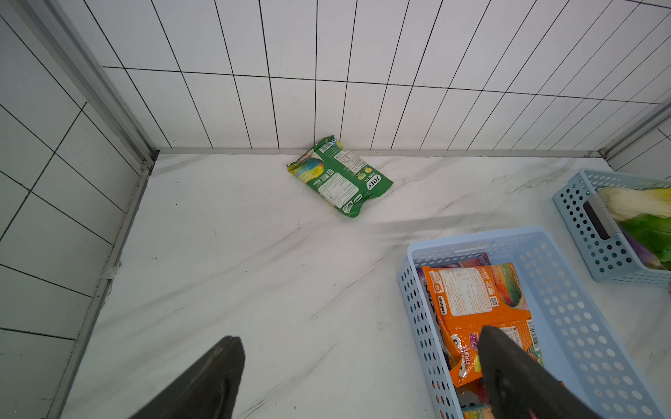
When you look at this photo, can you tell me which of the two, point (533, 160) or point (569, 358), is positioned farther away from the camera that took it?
Point (533, 160)
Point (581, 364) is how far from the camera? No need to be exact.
14 in
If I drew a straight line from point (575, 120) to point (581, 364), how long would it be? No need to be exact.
21 in
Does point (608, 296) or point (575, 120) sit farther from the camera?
Point (575, 120)
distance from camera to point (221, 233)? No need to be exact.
15 in
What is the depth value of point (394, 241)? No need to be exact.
17 in
